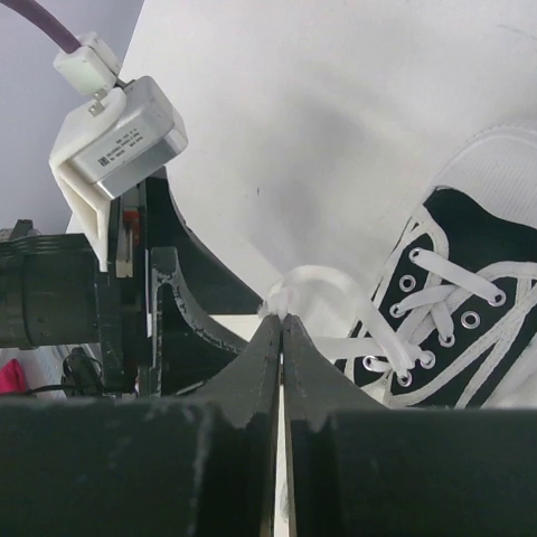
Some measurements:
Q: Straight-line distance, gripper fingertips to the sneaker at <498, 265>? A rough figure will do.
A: about 5 inches
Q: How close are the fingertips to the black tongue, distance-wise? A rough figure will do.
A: about 5 inches
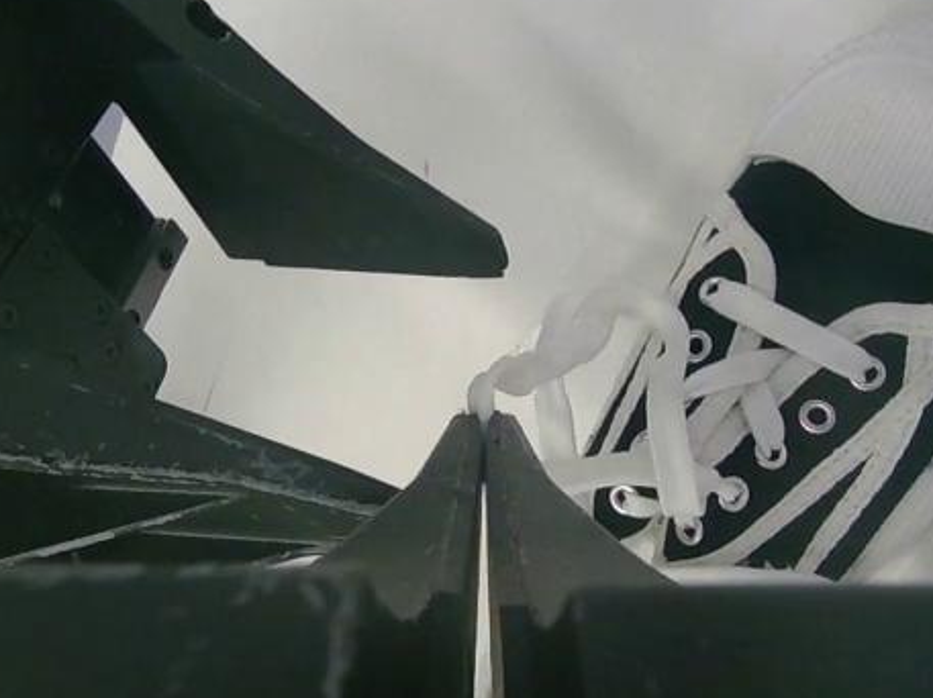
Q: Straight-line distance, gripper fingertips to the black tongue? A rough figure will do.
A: about 4 inches
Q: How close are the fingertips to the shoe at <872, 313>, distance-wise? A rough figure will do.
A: about 4 inches
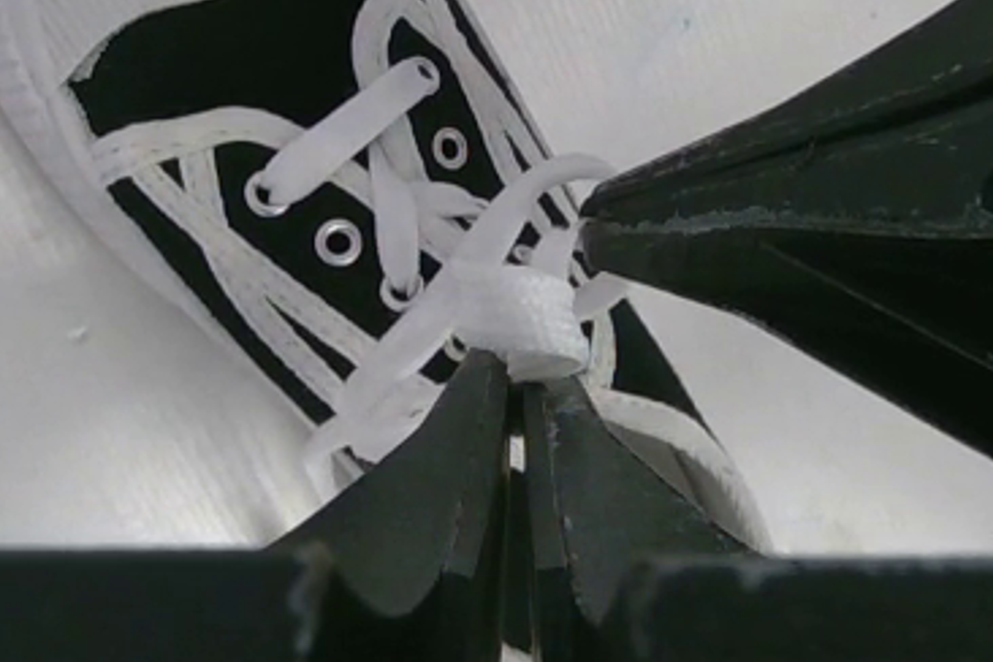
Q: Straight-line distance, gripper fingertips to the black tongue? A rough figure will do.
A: about 4 inches
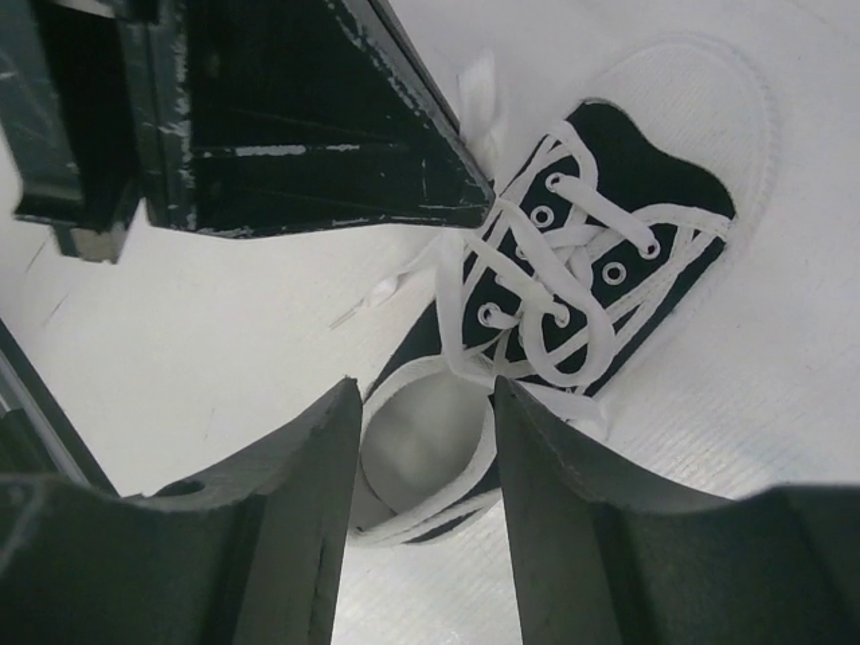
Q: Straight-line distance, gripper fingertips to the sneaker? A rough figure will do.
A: about 4 inches
